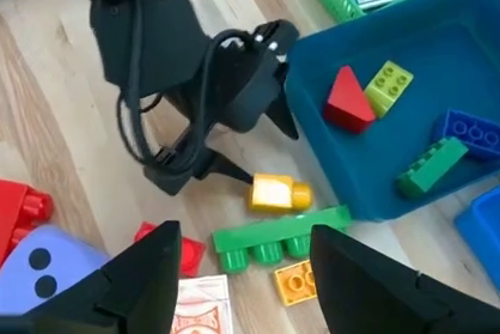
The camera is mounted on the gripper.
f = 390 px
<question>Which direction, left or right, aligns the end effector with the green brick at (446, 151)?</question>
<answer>right</answer>
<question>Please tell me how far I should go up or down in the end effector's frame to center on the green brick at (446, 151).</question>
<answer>down 56 mm</answer>
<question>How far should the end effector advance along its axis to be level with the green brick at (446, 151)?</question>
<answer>about 258 mm</answer>
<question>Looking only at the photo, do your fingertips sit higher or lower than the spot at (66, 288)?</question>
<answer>higher</answer>
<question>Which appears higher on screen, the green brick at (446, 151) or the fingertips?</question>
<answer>the green brick at (446, 151)</answer>
